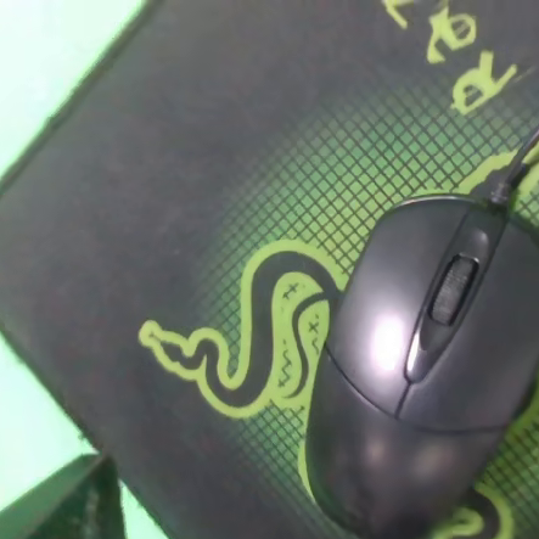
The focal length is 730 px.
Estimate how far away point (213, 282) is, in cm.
24.6
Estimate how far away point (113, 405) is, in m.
0.267
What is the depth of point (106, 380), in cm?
26.6
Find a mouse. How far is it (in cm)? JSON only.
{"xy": [445, 315], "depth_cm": 19.7}
